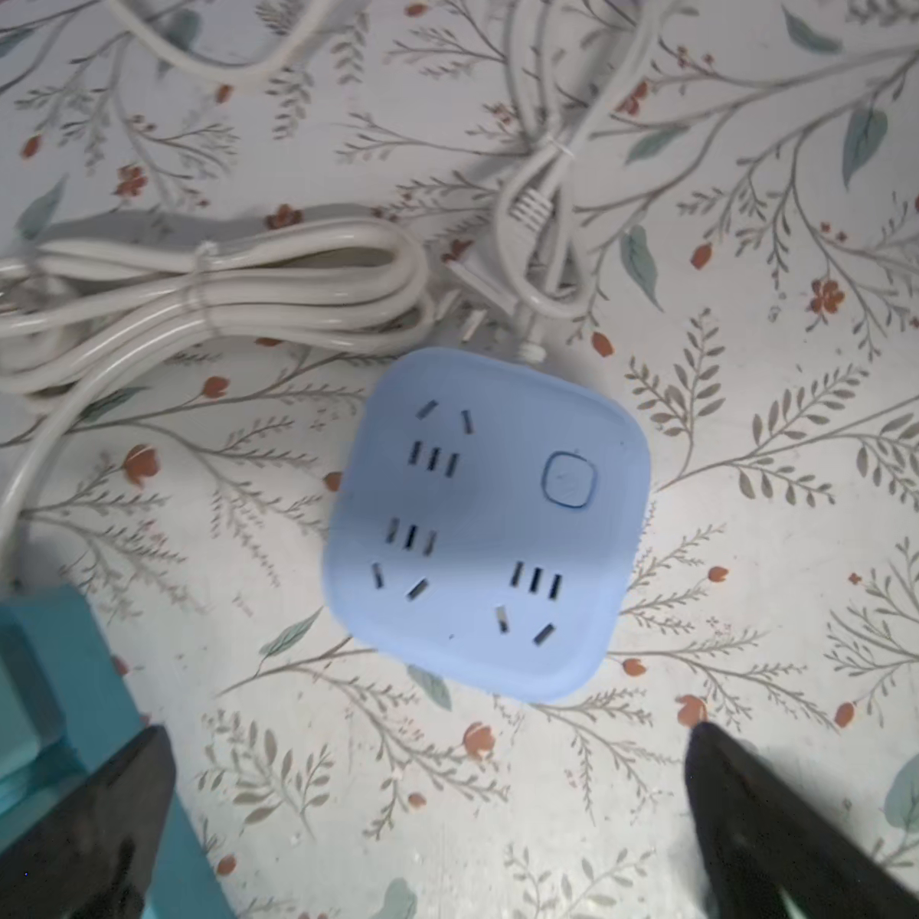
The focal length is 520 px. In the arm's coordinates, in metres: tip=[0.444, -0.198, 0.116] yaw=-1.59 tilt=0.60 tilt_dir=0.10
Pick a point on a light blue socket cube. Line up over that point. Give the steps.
Light blue socket cube: at (488, 518)
Spot straight below the gripper: (441, 660)
Error right in the image ~ 0.015 m
Error up in the image ~ 0.042 m
Image right, in the arm's axes = (cos(yaw), sin(yaw)) = (cos(-1.59), sin(-1.59)) = (-0.019, -1.000)
Image up, in the arm's axes = (-sin(yaw), cos(yaw)) = (1.000, -0.019)
Move = error right * image right + error up * image up = 0.015 * (-0.019, -1.000) + 0.042 * (1.000, -0.019) = (0.042, -0.016) m
Goal = tip + move = (0.444, -0.198) + (0.042, -0.016) = (0.486, -0.214) m
Length of the move = sqrt(0.042**2 + (-0.016)**2) = 0.045 m
Already lined up (within 0.02 m)? 0.045 >= 0.02, so no
